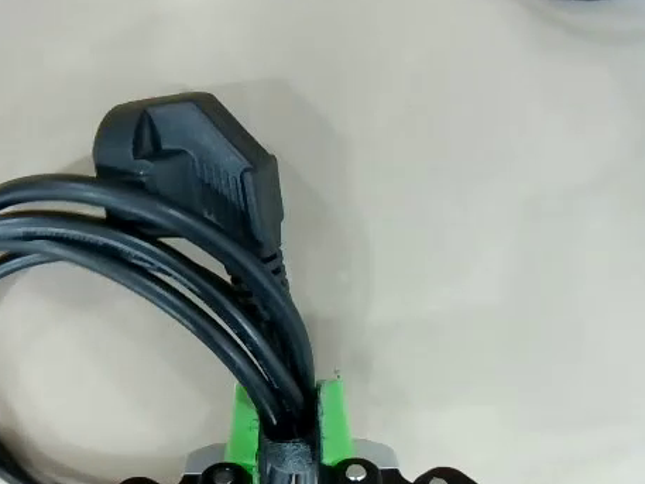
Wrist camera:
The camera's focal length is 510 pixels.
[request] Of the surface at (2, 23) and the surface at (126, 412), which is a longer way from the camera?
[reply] surface at (126, 412)
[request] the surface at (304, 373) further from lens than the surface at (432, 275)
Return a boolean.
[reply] false
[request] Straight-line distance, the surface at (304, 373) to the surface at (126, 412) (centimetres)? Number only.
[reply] 7.4
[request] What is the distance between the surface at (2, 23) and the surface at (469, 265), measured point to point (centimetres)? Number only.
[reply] 16.4
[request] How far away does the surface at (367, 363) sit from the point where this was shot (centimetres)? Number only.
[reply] 16.2
